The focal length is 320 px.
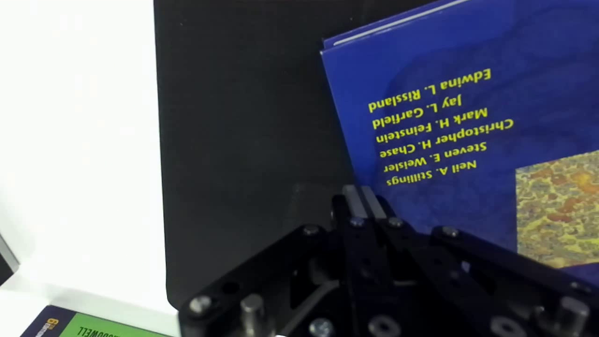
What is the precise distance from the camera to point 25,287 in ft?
1.01

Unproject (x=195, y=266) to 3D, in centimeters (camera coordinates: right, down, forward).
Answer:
(-8.3, 8.2, 26.8)

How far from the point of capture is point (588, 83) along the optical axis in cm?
14.1

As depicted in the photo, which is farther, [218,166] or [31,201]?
[31,201]

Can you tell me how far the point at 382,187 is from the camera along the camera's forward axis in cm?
17.5

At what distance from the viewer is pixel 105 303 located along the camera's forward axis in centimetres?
31.0

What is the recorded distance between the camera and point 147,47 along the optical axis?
0.18 metres

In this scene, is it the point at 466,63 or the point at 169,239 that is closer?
the point at 466,63

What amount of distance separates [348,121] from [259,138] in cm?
6.8

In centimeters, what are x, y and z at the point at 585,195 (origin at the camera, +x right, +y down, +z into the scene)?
(15.0, 1.4, 16.6)

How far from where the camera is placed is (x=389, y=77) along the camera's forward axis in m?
0.14

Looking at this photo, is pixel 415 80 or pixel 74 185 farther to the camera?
pixel 74 185

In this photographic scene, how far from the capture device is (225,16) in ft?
0.55

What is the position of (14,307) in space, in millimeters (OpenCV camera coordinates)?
(-286, 143, 328)

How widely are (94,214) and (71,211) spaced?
19 millimetres

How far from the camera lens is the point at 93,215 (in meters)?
0.25

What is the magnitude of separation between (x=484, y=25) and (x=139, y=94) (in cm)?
18.4

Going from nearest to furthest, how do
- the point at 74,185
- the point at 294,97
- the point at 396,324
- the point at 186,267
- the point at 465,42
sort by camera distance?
the point at 396,324, the point at 465,42, the point at 294,97, the point at 74,185, the point at 186,267

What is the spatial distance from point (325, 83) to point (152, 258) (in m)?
0.21

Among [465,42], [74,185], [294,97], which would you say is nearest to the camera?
[465,42]

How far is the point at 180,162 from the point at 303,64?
0.348ft

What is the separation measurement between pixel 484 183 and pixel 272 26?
0.14 m

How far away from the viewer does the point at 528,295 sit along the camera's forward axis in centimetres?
9.6
